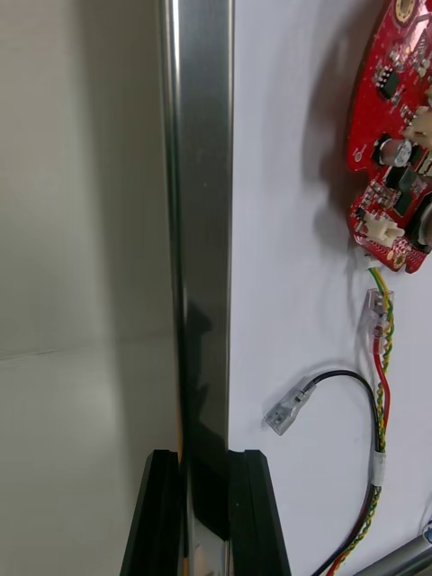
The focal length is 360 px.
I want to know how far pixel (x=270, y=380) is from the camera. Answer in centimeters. 13.9 cm
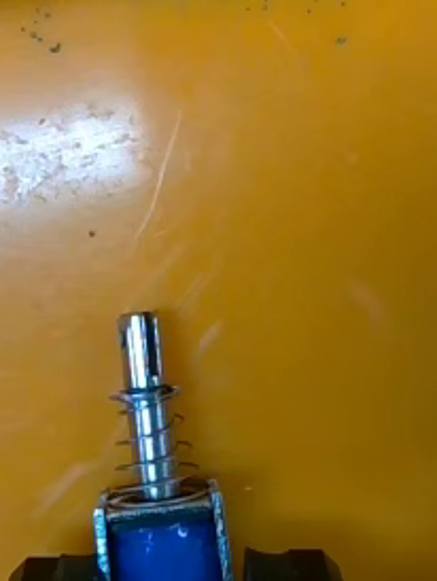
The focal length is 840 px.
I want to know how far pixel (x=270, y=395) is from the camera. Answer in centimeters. 11.3 cm
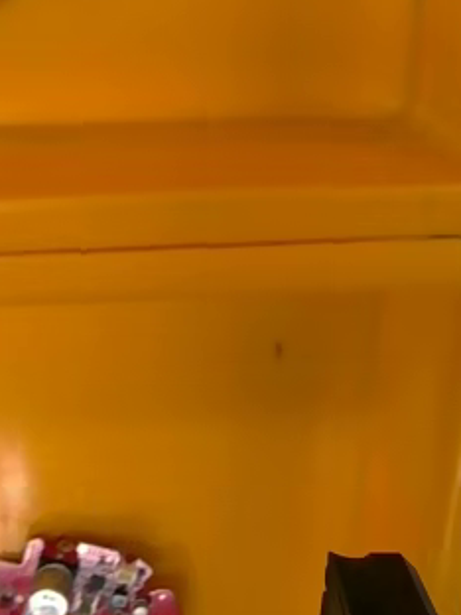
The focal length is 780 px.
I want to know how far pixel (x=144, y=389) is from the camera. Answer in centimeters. 30.4 cm
